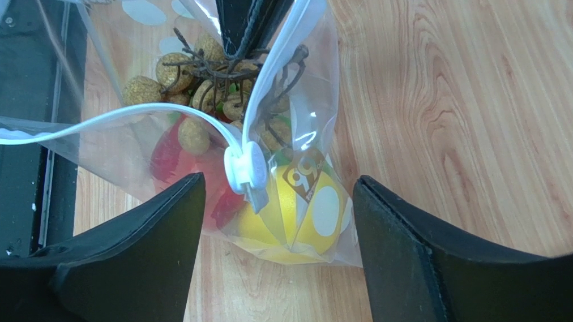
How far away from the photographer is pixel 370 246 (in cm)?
12.2

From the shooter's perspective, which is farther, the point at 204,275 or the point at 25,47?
the point at 25,47

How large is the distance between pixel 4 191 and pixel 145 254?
36.1cm

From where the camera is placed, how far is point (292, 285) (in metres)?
0.318

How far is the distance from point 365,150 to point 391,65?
0.099 meters

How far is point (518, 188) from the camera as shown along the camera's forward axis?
33.2 cm

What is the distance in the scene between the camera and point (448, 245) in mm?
80

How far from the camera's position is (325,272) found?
31.9 cm

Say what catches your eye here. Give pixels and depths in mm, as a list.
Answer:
- white slider [244,170]: 121 mm
- table [472,68]: 370 mm

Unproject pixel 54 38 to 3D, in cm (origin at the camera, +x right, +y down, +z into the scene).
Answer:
(-27.0, -14.3, 40.8)

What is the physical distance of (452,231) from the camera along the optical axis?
91 millimetres

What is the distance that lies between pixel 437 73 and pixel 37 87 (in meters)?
0.429

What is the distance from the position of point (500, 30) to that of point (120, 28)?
0.419 metres

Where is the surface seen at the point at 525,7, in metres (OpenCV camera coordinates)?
(0.257, -0.166, 0.388)

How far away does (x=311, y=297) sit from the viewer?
0.314 m

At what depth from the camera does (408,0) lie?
399 millimetres

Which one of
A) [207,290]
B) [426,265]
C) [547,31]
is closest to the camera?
[426,265]

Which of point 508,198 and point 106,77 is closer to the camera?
point 508,198
